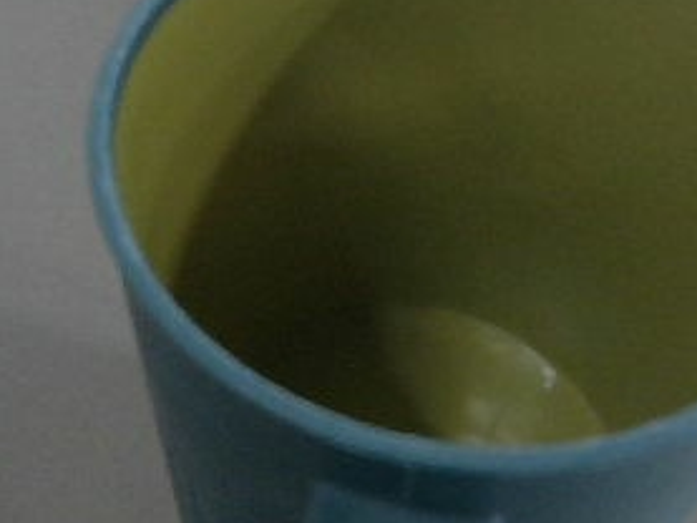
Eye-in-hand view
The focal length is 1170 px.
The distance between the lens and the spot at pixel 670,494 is 0.124 meters.
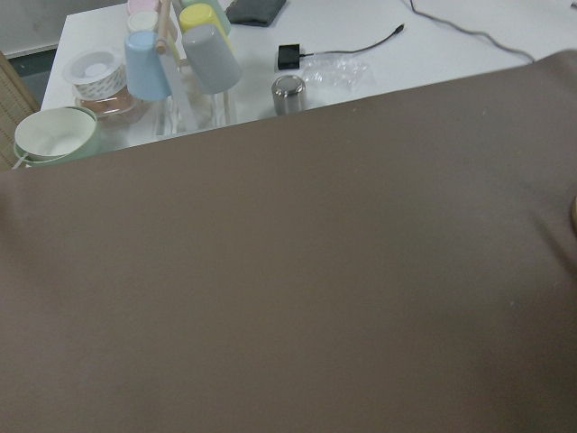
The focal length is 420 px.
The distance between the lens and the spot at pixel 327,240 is 0.445 meters.
